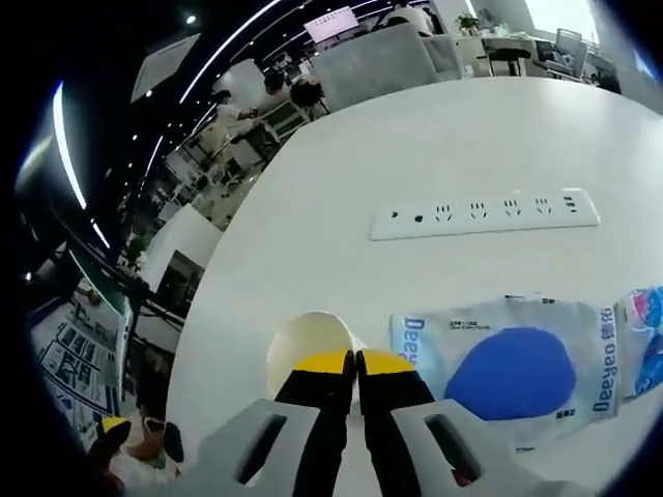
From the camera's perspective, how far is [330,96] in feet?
2.40

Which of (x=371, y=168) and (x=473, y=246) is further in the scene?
(x=371, y=168)

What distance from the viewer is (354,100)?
2.377ft

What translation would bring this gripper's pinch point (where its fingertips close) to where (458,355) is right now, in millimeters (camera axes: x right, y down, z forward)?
(72, 26, 17)

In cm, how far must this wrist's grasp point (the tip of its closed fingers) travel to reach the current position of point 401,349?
4.8

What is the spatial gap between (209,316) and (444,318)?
41.6 cm

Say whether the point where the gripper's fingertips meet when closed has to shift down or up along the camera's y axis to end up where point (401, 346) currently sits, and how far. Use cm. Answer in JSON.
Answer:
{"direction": "down", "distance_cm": 2.0}

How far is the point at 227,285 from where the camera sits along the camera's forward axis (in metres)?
0.38

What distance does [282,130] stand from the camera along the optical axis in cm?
225.7

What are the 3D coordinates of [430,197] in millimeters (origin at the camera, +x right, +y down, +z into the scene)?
(101, -71, 267)

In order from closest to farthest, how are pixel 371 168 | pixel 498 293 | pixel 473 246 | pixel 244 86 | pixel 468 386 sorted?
1. pixel 468 386
2. pixel 498 293
3. pixel 473 246
4. pixel 371 168
5. pixel 244 86

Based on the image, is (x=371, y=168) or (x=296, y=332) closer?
(x=296, y=332)

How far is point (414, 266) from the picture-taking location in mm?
226

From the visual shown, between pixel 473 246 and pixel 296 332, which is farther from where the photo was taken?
pixel 473 246

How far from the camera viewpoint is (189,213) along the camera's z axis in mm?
1428

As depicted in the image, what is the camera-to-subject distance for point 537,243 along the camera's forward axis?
0.548ft

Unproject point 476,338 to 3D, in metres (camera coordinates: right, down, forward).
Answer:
(0.097, 0.068, 0.144)

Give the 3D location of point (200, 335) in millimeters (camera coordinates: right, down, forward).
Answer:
(-306, 169, 340)

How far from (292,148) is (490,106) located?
601mm

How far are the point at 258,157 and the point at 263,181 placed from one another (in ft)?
11.62

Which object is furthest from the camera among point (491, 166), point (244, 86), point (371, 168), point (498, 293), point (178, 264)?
point (244, 86)

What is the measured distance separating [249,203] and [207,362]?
1.401 feet

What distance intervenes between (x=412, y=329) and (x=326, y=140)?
0.55 m

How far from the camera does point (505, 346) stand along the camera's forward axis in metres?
0.13

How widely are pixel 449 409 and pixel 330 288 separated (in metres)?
0.22

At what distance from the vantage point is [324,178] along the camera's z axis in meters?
0.42

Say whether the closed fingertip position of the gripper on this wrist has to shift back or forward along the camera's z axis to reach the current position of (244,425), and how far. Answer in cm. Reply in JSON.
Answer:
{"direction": "back", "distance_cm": 8.3}
